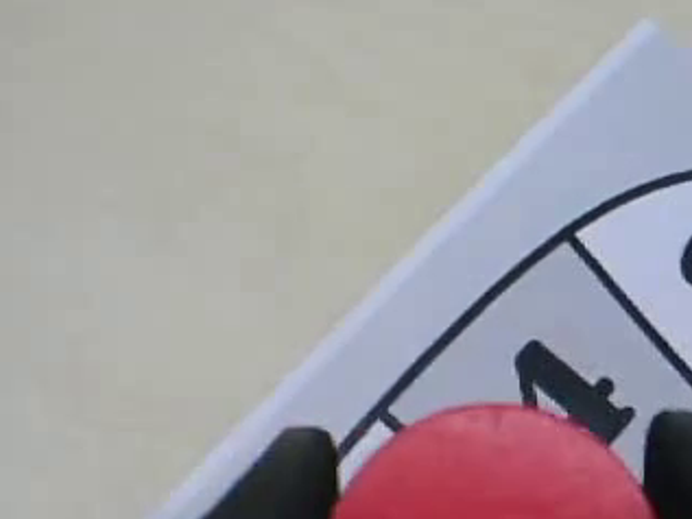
1. Depth reading at the surface at (579, 110) (cm)?
22.2 cm
2. I'd like the distance from the camera to the surface at (579, 105). Give it in cm.
22.3 cm
3. Depth-wise, how much farther is the surface at (182, 192) than the surface at (653, 493) (cm)?
11.6 cm
4. Depth estimate for the surface at (433, 199), please. Give it in cm.
21.6 cm
5. Camera-to-surface at (662, 186) range (cm)?
21.1 cm
6. Tell me how far into the scene the surface at (623, 83) sits, measured from the camera. Give it in cm.
22.4 cm
